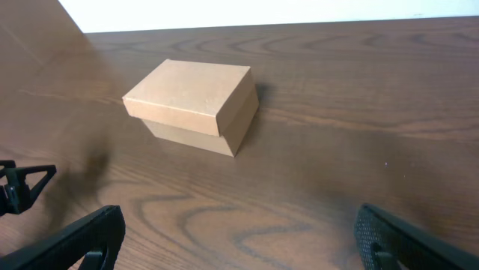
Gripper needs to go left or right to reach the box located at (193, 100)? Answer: Left!
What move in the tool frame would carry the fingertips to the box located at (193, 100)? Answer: 7.2 cm to the left, 4.1 cm down, 30.2 cm forward
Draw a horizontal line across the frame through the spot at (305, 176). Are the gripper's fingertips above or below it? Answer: Below
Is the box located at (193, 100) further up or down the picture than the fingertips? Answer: Up
